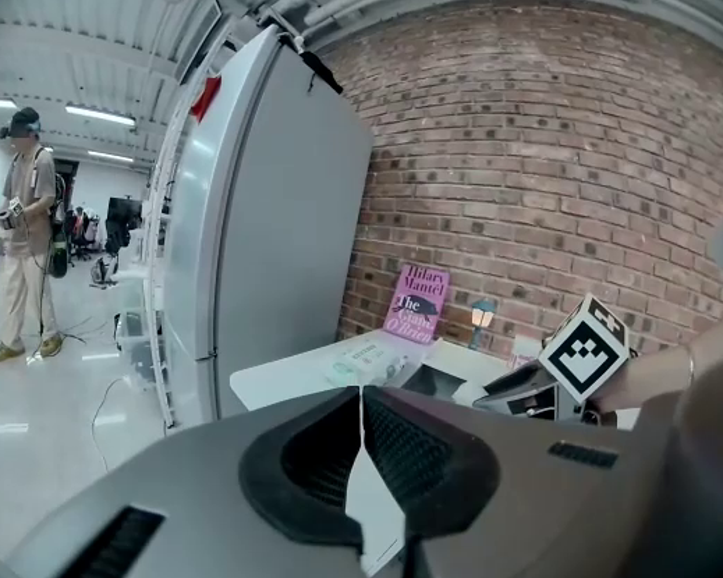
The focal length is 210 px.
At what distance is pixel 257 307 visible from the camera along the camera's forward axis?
0.518 metres

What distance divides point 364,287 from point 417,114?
76.2cm

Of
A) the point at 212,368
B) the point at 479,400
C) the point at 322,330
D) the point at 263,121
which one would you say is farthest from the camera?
the point at 322,330

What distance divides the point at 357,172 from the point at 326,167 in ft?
0.541

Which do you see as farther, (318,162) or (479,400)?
(318,162)

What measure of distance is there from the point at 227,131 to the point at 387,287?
68.4cm

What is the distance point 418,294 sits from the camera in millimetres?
678

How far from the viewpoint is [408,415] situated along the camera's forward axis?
70 millimetres

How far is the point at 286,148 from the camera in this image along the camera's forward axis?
0.458m

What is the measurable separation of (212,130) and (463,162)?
761mm

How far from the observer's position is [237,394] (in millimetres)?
277

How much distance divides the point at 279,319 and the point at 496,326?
668 millimetres

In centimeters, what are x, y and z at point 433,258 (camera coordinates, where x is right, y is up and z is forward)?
(25.1, 10.6, 70.4)

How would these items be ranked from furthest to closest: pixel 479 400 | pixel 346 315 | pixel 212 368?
pixel 346 315 > pixel 212 368 > pixel 479 400

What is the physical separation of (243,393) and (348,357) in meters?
0.197

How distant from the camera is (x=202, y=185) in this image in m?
0.360

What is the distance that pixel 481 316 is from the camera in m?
0.532

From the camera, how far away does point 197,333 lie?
38.5 centimetres

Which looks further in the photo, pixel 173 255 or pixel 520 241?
pixel 520 241

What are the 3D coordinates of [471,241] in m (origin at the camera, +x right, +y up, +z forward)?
(0.359, 0.154, 0.633)

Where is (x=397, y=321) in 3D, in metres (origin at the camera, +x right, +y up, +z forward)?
(0.119, -0.106, 0.683)

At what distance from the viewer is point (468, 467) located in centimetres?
4.2
